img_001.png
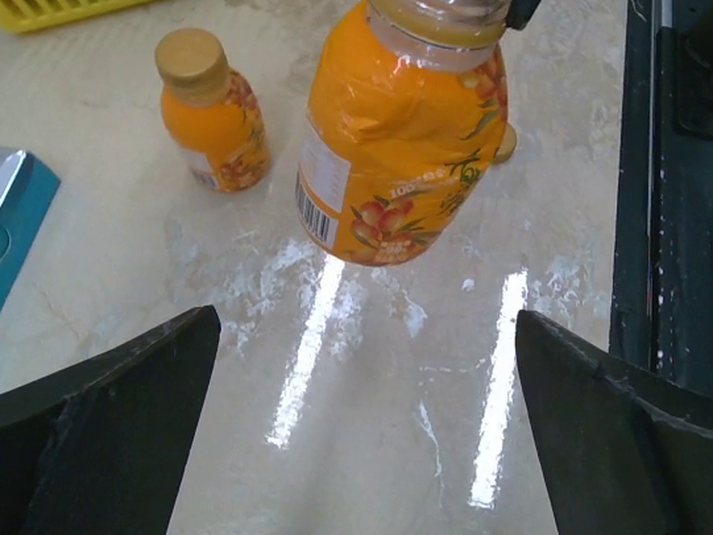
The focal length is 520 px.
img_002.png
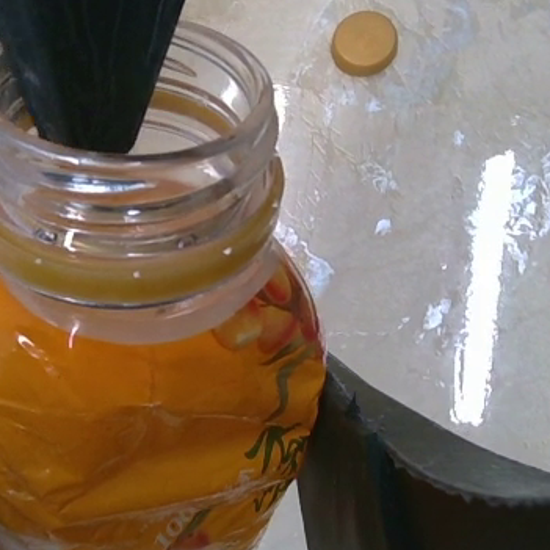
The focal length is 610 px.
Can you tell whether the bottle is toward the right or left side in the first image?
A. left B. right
A. left
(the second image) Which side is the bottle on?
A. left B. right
A. left
